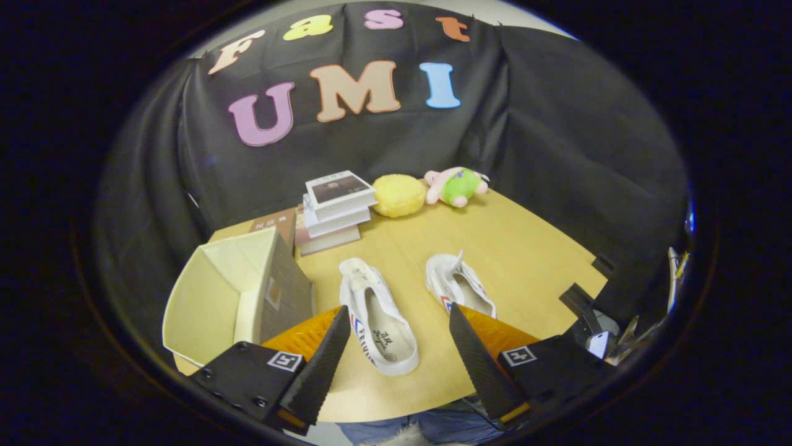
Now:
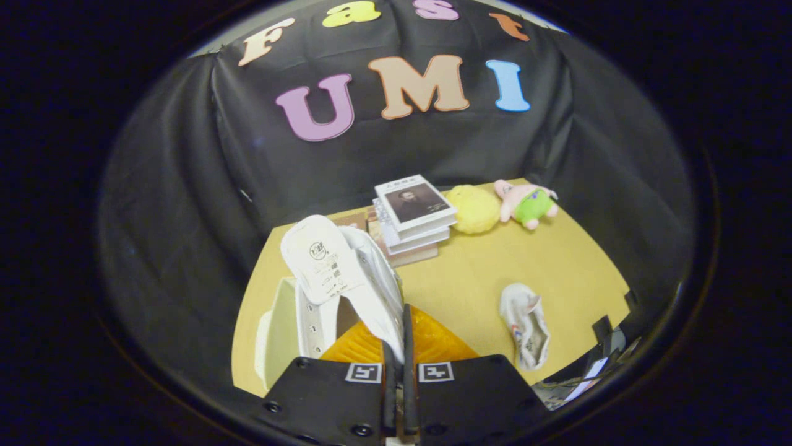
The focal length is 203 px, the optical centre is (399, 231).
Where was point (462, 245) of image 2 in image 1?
[387, 228]
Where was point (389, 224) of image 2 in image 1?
[311, 210]
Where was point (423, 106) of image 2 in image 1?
[356, 109]
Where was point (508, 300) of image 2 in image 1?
[432, 270]
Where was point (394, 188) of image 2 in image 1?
[322, 181]
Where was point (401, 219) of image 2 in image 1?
[319, 201]
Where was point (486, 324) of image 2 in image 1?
[413, 299]
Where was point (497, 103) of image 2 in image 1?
[428, 102]
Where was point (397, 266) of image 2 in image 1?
[319, 250]
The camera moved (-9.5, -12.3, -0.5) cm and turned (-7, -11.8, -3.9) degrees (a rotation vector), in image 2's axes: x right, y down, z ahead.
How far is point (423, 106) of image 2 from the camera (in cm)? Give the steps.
Same point in image 1: (356, 109)
Lens distortion: too large to triangulate
Depth ~ 63.0 cm
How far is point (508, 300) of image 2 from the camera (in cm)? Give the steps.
Same point in image 1: (432, 270)
Lens distortion: too large to triangulate
Depth ~ 36.0 cm
